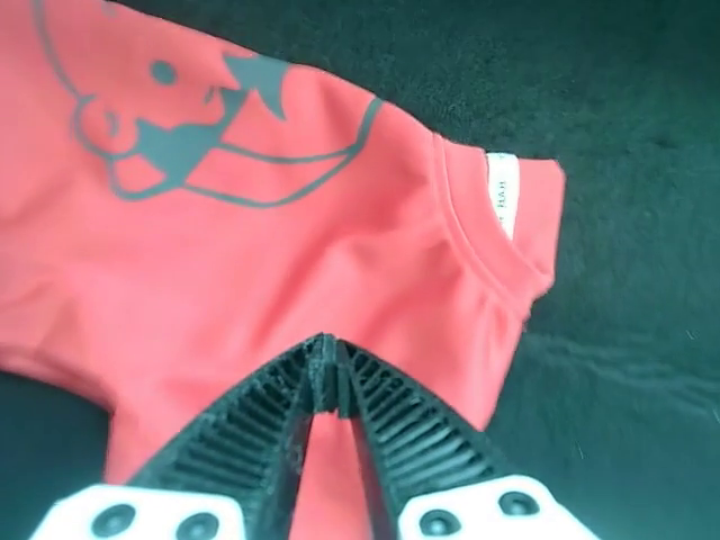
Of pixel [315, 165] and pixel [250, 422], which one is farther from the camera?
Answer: pixel [315, 165]
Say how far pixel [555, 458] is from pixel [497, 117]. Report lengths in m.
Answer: 0.160 metres
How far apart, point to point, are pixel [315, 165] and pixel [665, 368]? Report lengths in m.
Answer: 0.190 metres
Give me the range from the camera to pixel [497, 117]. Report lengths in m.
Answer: 0.242 metres
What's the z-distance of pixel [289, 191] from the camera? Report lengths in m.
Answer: 0.223 metres
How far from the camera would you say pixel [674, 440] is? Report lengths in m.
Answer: 0.242 metres
